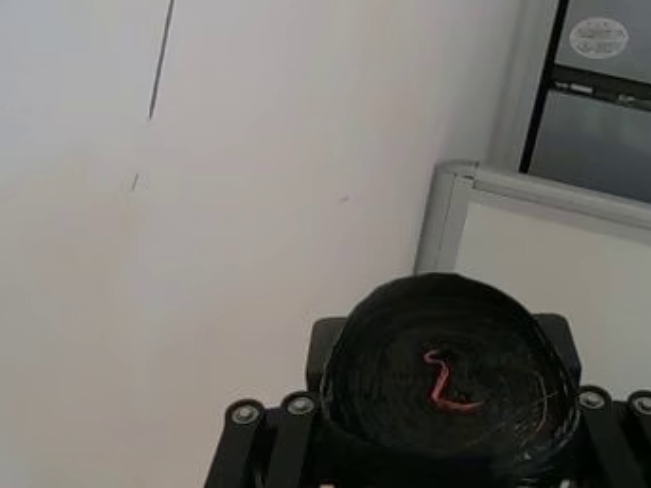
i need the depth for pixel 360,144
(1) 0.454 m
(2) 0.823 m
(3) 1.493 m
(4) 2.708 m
1
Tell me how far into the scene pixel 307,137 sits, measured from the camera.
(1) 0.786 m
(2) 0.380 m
2
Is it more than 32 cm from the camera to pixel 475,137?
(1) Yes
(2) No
1
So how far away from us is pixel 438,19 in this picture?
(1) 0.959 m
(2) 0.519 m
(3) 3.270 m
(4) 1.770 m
2
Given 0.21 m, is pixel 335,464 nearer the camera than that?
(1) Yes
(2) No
1
